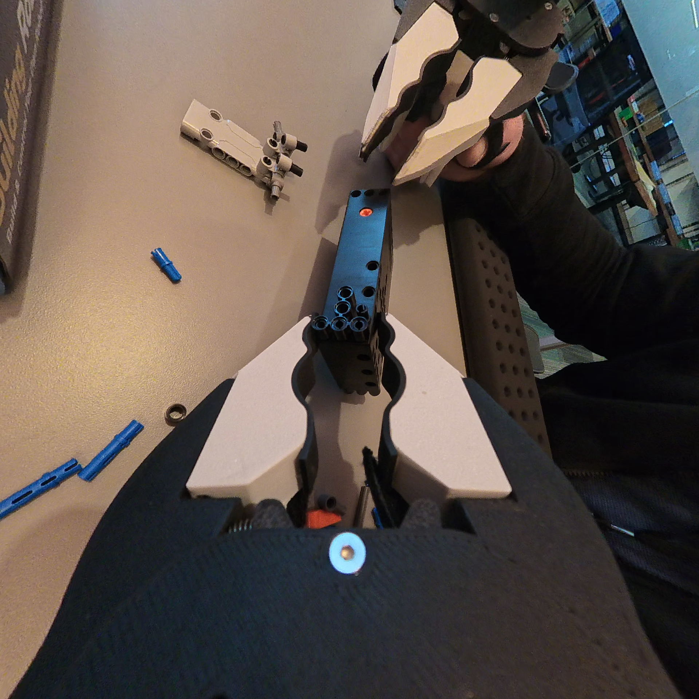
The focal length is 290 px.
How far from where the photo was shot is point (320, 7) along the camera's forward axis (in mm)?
270

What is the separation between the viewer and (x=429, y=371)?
97 millimetres

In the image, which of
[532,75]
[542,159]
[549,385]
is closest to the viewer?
[532,75]

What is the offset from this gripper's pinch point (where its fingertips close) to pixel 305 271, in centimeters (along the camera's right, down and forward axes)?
(-2.8, -3.5, 3.8)

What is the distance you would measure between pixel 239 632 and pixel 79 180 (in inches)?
6.93

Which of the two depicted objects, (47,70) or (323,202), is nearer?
(47,70)

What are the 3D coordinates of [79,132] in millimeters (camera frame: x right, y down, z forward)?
(-122, -98, 133)

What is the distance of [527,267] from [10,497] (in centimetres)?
43.3

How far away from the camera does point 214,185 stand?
0.543ft

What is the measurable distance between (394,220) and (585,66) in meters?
2.995

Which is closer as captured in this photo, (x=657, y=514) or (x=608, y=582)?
(x=608, y=582)

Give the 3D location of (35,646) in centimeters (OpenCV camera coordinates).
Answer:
(-9.9, 9.3, 9.2)

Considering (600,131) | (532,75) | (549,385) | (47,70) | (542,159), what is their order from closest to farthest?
(47,70) < (532,75) < (542,159) < (549,385) < (600,131)

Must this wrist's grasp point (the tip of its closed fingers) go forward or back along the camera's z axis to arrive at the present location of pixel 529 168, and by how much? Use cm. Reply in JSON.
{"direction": "forward", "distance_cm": 12.9}

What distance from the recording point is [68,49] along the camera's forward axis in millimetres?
138

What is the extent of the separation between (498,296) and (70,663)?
1.102 ft

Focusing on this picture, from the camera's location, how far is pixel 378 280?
0.141 metres

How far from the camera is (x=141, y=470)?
0.218ft

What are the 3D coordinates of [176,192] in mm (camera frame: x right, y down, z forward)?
(-90, -81, 152)

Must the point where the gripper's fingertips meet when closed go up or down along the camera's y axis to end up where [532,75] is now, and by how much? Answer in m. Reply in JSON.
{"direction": "up", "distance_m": 0.146}

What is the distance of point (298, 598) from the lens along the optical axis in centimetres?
4.4

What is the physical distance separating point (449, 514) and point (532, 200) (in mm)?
338

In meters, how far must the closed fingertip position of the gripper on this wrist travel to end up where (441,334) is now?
0.137

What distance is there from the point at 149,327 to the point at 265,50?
0.228 meters

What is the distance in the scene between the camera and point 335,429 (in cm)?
17.4

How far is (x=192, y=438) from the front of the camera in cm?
7.4

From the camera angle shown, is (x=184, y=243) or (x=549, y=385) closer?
(x=184, y=243)
